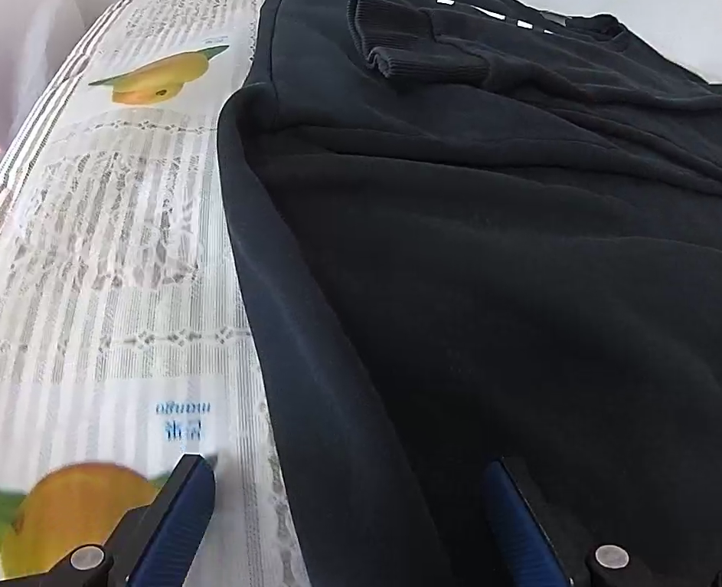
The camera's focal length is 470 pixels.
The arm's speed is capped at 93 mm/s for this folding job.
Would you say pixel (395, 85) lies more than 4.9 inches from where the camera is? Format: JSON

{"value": true}

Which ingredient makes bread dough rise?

Yeast

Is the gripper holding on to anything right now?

No, its two fingers are open with nothing gripped between them.

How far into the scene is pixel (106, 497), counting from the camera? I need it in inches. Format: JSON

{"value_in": 4.1}

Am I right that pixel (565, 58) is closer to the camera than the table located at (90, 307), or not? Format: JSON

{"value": false}

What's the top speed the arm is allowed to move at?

93 mm/s

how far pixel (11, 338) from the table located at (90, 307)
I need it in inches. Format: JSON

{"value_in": 1.3}

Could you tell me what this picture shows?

A dark long-sleeved garment is spread out on a light tablecloth printed with yellow-orange fruit, with two gripper fingers at the bottom edge.

